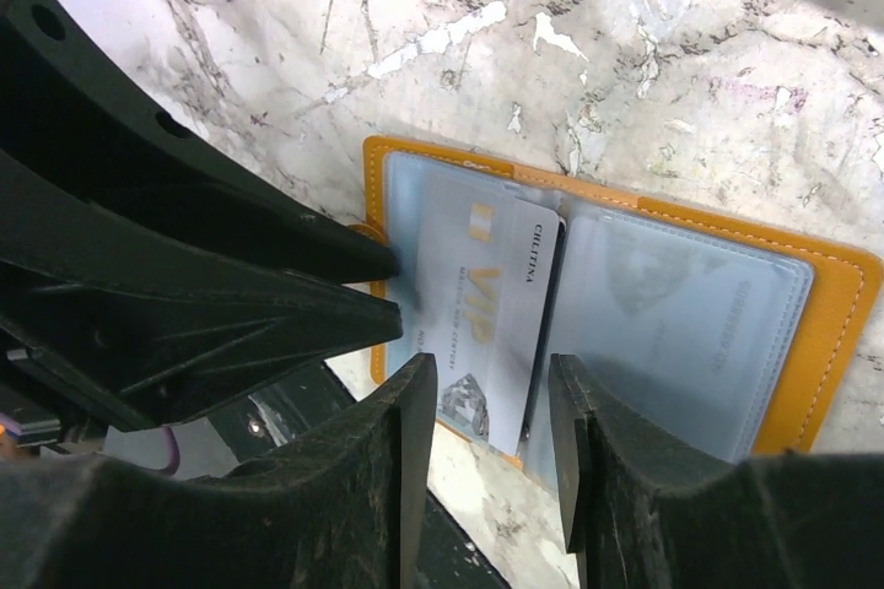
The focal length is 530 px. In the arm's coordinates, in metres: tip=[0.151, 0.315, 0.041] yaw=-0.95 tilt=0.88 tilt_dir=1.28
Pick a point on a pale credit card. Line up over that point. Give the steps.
Pale credit card: at (486, 239)
Where the gripper would land: (532, 346)
Error right in the picture: about -0.016 m
Error up in the picture: about 0.032 m
Picture right, in the arm's axes = (cos(yaw), sin(yaw)) = (cos(-0.95), sin(-0.95)) = (0.582, -0.813)
Picture up, in the arm's axes = (-sin(yaw), cos(yaw)) = (0.813, 0.582)
Move = error right * picture right + error up * picture up = -0.016 * (0.582, -0.813) + 0.032 * (0.813, 0.582) = (0.017, 0.032) m
Goal = tip + move = (0.151, 0.315) + (0.017, 0.032) = (0.168, 0.347) m
Length of the move = sqrt(0.017^2 + 0.032^2) = 0.036 m
Lined up before the move (within 0.02 m)? 0.036 >= 0.02, so no
